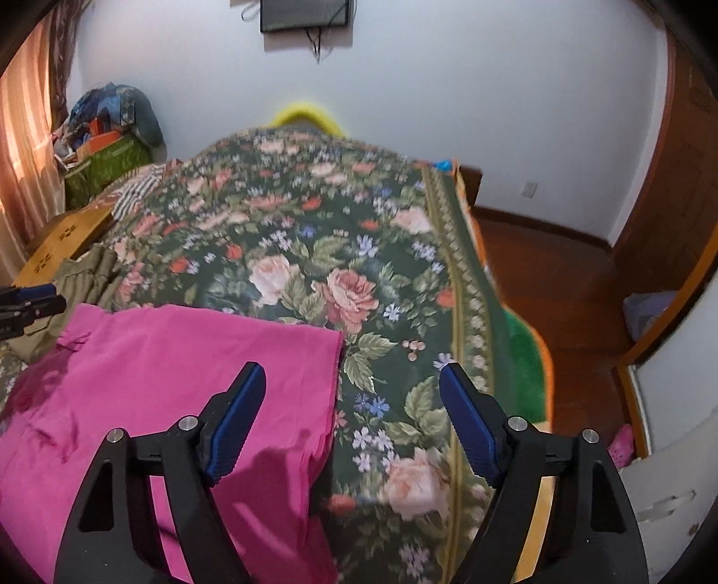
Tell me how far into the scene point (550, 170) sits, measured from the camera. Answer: I'd say 113.9 cm.
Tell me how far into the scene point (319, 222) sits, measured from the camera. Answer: I'd say 29.9 cm.
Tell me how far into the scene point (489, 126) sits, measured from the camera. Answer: I'd say 105.2 cm.
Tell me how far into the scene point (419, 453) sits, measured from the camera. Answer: I'd say 17.7 cm.
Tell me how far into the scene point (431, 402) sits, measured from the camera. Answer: I'd say 20.3 cm.
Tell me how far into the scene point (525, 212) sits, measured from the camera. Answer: I'd say 137.4 cm.
